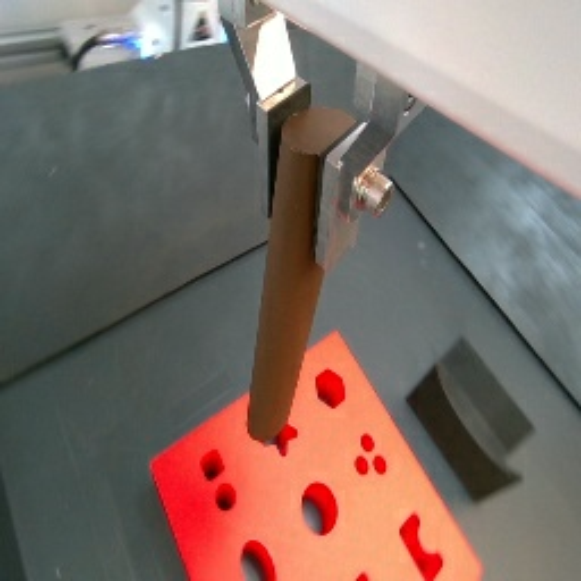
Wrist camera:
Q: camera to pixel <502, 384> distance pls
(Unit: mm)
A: 506 mm.
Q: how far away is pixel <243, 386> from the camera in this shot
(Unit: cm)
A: 42.4 cm.
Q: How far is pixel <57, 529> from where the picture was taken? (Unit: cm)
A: 32.3 cm.
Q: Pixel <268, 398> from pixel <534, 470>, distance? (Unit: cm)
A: 43.8 cm.
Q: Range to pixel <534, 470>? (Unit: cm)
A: 45.3 cm.
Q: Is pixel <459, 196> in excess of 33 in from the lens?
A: No.
